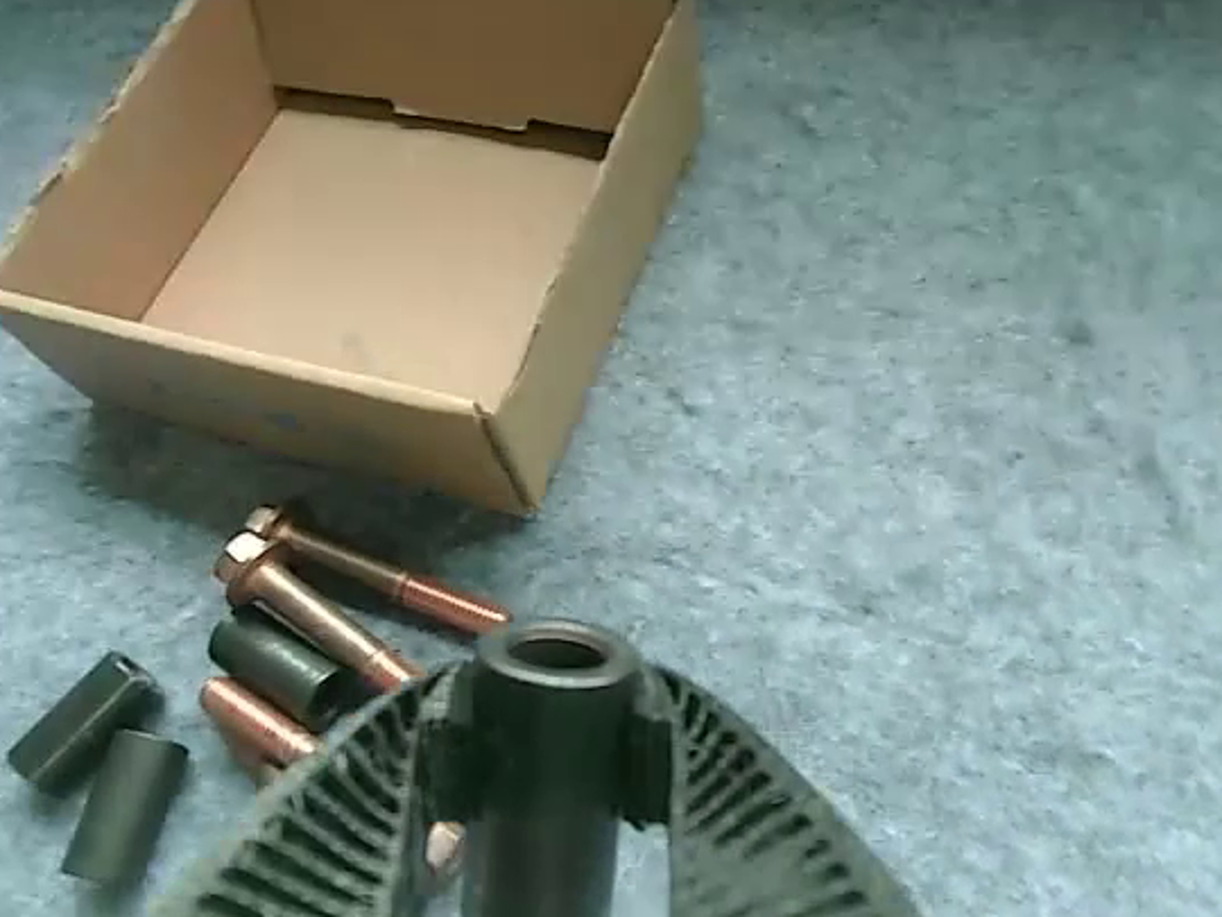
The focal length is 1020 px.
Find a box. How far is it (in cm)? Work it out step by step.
Position in the image: (351, 223)
Edge pixels: (114, 100), (644, 253)
Span in the image = sqrt((644 - 114)^2 + (253 - 100)^2) = 552 px
Actual span: about 16.1 cm
Depth = focal length * actual span / span in the image = 1020 * 16.1 / 552 = 29.8 cm
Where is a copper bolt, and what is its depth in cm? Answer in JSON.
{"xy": [424, 596], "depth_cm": 25.4}
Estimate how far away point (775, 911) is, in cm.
8.6
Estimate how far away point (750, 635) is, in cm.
24.3
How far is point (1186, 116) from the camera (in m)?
0.29
